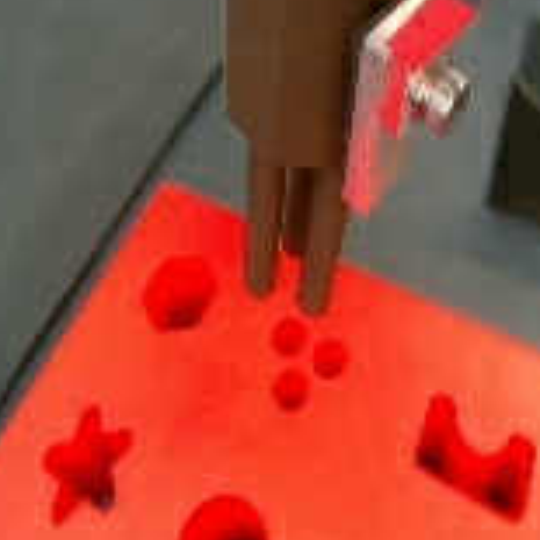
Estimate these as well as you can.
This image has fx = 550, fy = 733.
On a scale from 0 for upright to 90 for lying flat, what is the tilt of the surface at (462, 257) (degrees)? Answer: 90°
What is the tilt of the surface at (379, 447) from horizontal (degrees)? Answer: 1°
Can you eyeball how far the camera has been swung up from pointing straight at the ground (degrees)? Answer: 36°
